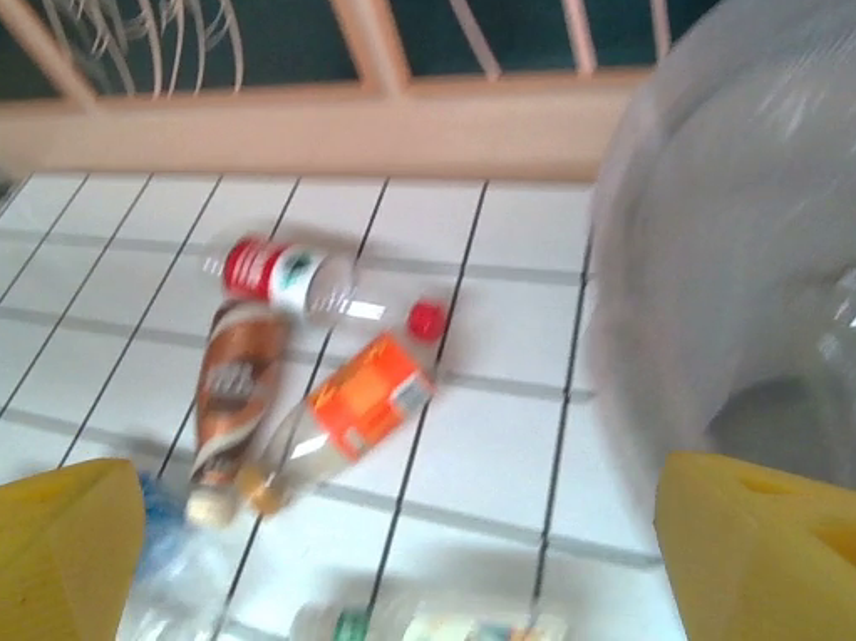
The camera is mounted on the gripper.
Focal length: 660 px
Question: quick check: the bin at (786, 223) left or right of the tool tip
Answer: Right.

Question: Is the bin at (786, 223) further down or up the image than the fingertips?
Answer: Up.

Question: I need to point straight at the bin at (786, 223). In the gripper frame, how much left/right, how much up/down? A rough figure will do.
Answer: Right 17 centimetres; down 4 centimetres.

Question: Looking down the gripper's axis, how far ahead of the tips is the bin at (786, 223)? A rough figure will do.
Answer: Approximately 19 centimetres.

